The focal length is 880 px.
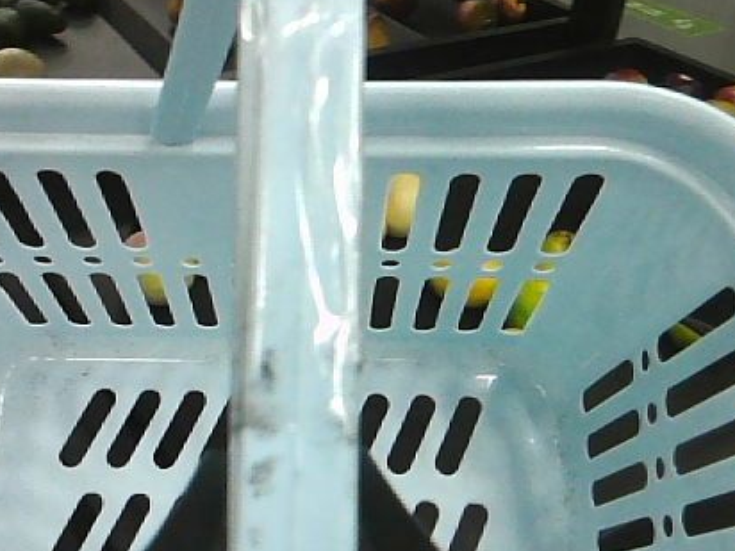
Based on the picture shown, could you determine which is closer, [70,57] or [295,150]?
[295,150]

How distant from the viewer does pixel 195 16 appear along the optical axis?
18.7 centimetres

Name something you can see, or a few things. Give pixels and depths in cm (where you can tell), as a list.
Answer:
- basket (90, 109): 22.8 cm
- green floor marking (675, 18)

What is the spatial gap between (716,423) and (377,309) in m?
0.128

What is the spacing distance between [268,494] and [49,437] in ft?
0.873

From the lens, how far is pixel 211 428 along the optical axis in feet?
1.098

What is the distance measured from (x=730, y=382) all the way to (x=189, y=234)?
160mm

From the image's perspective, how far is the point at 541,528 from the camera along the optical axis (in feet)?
1.051

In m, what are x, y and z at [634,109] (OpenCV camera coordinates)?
(0.066, -0.041, 0.230)

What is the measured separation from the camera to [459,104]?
0.754ft

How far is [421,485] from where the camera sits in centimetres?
33.0

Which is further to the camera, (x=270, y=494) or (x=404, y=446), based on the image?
(x=404, y=446)

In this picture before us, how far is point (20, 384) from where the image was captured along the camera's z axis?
0.336m

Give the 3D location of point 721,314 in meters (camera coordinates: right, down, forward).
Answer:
(0.096, 0.011, 0.253)

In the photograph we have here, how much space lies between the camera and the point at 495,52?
1.540 metres

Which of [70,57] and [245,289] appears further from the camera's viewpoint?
[70,57]

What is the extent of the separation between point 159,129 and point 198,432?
0.478 ft

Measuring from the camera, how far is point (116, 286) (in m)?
0.312
